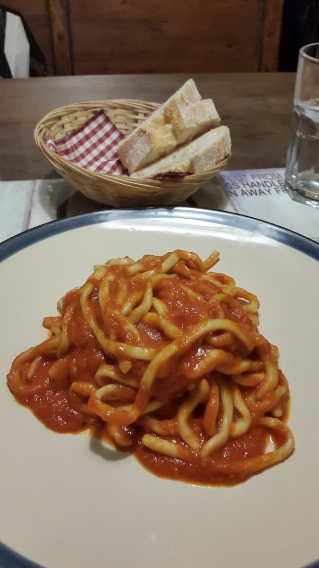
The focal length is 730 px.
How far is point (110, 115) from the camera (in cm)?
85.9
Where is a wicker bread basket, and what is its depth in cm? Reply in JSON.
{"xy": [115, 183], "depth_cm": 69.4}
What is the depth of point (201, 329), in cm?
53.3
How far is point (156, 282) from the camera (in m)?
0.569
